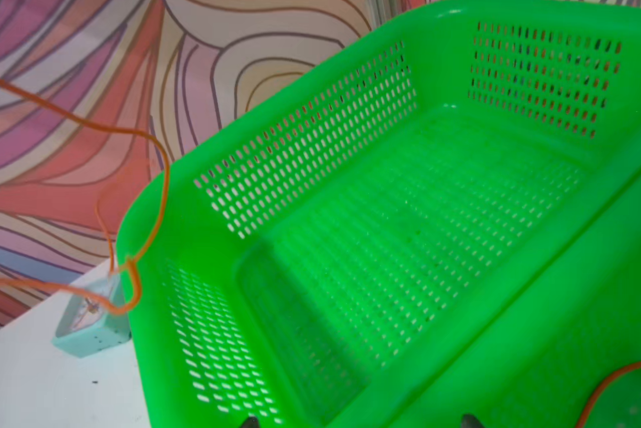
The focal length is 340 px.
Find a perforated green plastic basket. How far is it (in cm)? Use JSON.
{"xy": [368, 216], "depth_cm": 31.6}
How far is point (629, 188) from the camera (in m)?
0.15
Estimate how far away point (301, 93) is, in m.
0.31
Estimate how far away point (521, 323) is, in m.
0.13
